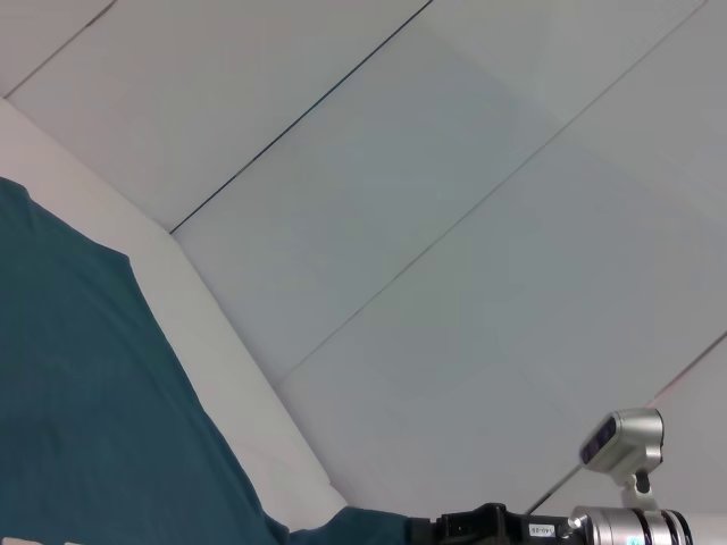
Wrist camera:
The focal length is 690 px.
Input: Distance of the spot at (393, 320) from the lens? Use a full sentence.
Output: The distance between the lens and the spot at (393, 320) is 105.2 cm.
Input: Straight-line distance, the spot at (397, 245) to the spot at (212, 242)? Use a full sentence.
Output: Taking depth into account, the spot at (397, 245) and the spot at (212, 242) are 34.9 cm apart.
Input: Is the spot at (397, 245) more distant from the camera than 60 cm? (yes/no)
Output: yes
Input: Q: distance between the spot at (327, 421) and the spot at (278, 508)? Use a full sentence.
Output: The actual distance between the spot at (327, 421) and the spot at (278, 508) is close to 33.0 cm.
